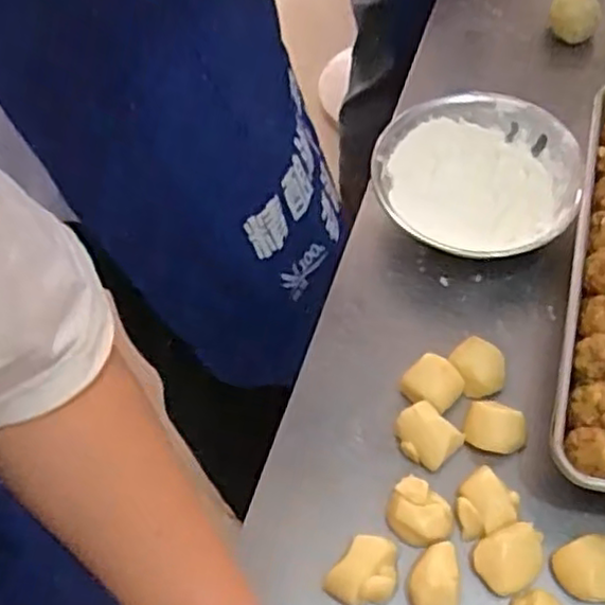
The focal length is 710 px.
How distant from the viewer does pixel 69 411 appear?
0.357 meters

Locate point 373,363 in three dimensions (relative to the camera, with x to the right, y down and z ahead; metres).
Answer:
(0.062, 0.053, 0.625)

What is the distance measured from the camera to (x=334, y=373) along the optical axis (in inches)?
24.60

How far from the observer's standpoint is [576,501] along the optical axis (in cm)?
51.7

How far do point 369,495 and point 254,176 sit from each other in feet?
1.006

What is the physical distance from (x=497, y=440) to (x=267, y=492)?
0.185 m

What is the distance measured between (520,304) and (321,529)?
26.9 centimetres

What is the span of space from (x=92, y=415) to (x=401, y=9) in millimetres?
980

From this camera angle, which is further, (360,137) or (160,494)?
(360,137)

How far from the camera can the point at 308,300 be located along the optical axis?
0.764 meters

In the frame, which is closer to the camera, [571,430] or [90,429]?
[90,429]

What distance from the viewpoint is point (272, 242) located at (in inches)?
27.22

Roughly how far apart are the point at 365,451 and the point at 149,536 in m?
0.216

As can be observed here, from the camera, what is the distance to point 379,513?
517mm

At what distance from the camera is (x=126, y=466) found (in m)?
0.373

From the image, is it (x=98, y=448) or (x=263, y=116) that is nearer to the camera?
(x=98, y=448)

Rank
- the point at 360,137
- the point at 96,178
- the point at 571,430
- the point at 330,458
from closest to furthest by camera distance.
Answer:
the point at 571,430 < the point at 330,458 < the point at 96,178 < the point at 360,137

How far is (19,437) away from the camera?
356mm

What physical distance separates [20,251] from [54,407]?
7.4 cm

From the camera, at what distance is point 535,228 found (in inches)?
25.09

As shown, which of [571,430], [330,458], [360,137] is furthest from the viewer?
[360,137]

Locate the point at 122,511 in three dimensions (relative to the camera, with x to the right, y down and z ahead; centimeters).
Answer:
(-9.2, 10.8, 37.6)

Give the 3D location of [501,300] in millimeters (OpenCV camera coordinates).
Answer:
(179, -3, 637)
